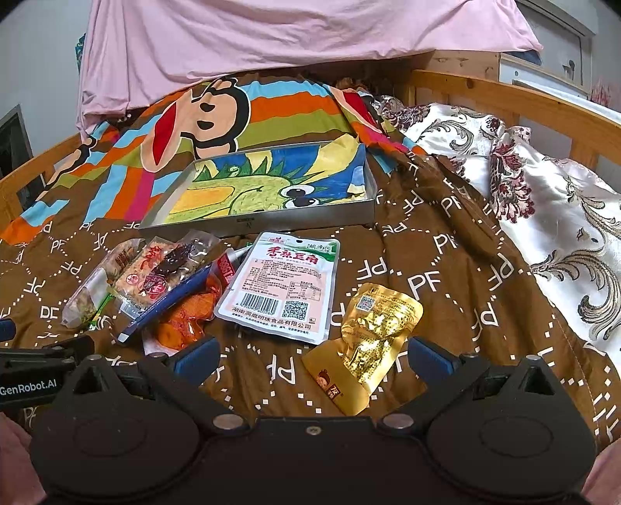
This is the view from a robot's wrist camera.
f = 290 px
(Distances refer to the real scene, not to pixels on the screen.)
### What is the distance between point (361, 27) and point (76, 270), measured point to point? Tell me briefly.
86.3 centimeters or so.

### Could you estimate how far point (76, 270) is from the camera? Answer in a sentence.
That's 32.9 centimeters.

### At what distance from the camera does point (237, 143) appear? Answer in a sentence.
That's 60.4 centimeters.

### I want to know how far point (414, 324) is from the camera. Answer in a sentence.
It's roughly 21.9 centimeters from the lens.

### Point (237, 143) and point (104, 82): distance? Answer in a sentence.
It comes to 64.9 centimeters.

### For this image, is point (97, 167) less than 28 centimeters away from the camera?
nope

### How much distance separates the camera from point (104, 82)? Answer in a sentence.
It's about 63.9 centimeters away.

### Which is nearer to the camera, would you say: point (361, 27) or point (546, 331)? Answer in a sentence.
Point (546, 331) is nearer the lens.

